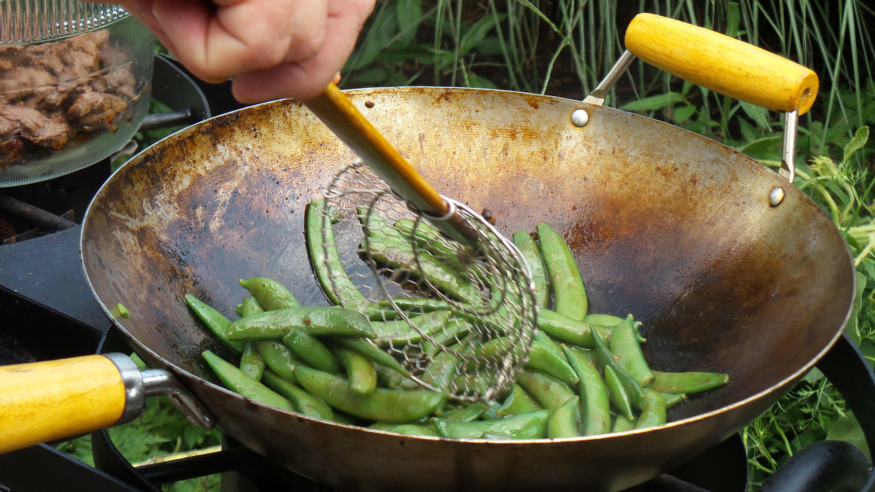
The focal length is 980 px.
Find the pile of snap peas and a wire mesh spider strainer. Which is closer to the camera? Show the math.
Pile of snap peas: pixel (382, 388), depth ≈ 44.0 cm
Wire mesh spider strainer: pixel (421, 268), depth ≈ 50.3 cm
Compare the depths: 44.0 < 50.3
Answer: pile of snap peas
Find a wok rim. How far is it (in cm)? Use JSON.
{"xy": [441, 438], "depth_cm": 35.3}
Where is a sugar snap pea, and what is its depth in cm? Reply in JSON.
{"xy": [370, 401], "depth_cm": 43.4}
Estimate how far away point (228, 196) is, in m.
0.527
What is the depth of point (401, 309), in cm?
50.8
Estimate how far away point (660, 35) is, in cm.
51.4
